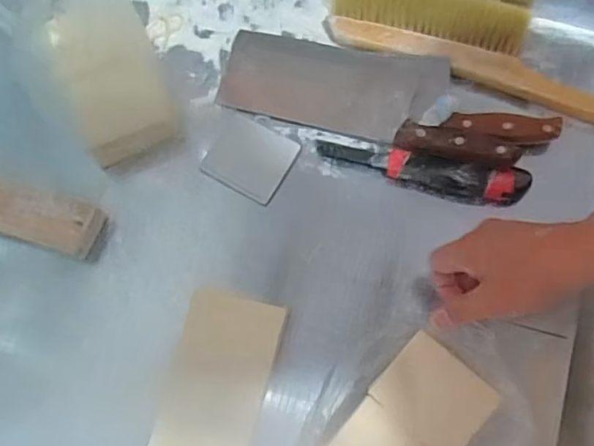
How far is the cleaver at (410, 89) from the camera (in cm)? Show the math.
Endpoints: (227, 61), (561, 133)
Physical size ≈ 35.7 cm
Size in pixels = √((561 − 227)² + (133 − 61)²) = 342 px
Focal length ≈ 580 px
Depth = focal length × physical size / size in pixels = 580 × 35.7 / 342 = 60.5 cm
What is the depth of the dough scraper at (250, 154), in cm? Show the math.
Endpoints: (215, 134), (288, 174)
Physical size ≈ 8.7 cm
Size in pixels = √((288 − 215)² + (174 − 134)²) = 83 px
Depth = focal length × physical size / size in pixels = 580 × 8.7 / 83 = 60.8 cm
